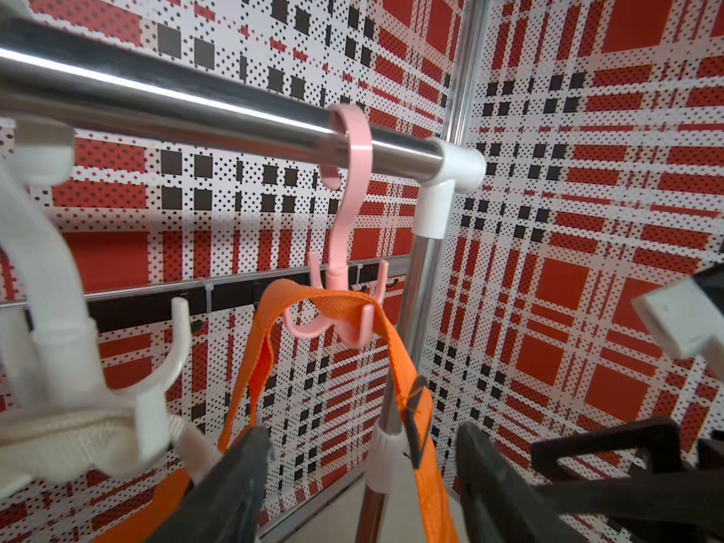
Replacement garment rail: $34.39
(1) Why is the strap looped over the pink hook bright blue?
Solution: It's orange, not blue.
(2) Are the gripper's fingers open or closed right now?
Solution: The gripper is open, with a gap between its two dark fingers.
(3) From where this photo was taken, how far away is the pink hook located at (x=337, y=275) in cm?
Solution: 16.6 cm
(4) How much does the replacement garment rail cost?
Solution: The replacement garment rail costs $34.39.
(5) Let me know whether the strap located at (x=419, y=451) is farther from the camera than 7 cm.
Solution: yes
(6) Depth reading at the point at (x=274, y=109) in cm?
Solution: 11.1 cm
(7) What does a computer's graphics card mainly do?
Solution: Renders images for the display
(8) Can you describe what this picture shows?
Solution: A gripper reaches toward an orange strap hanging from a pink hook on a metal rail, with a white hook to the left and red, black and white plaid panels behind.
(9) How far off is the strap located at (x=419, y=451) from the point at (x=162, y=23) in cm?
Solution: 37.9 cm
